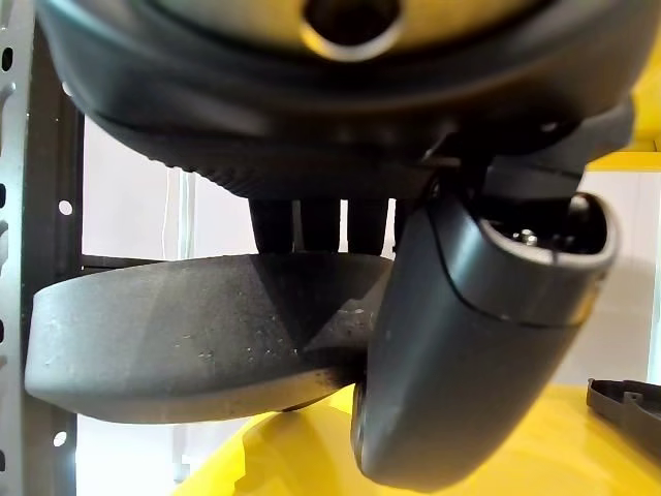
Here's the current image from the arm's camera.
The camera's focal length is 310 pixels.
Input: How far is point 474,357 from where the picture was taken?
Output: Point 474,357 sits about 6.1 cm away.
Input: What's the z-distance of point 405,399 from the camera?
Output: It's roughly 7.2 cm from the lens.
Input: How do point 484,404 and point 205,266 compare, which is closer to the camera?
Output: That would be point 484,404.
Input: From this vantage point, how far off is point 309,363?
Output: Somewhere near 8.7 cm.
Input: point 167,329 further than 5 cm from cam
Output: yes
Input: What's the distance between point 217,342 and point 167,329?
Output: Best guess: 1.5 cm.
